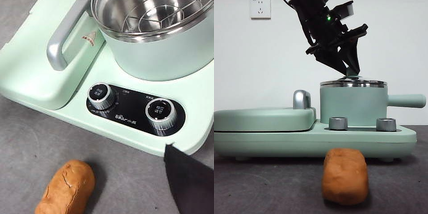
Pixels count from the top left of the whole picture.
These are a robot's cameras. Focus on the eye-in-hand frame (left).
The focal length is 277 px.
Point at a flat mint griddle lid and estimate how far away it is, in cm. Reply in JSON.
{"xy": [39, 65], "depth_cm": 43.6}
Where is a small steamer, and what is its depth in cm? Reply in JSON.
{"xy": [161, 55], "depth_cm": 32.2}
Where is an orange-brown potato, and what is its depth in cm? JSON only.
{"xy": [64, 194], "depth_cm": 34.4}
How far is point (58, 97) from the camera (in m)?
0.400
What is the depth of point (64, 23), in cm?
40.8
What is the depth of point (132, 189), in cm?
36.1
